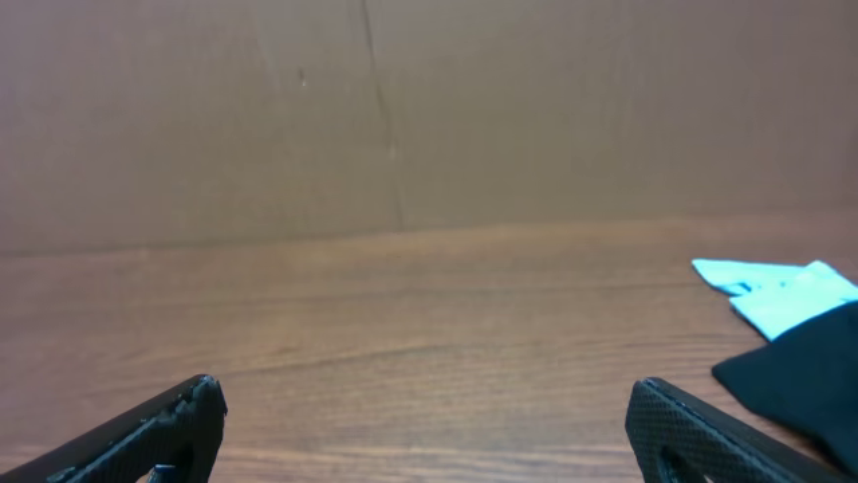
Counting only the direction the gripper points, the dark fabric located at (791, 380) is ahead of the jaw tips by 0.205 m.
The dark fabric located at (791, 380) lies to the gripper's right.
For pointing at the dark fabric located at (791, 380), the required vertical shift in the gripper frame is down.
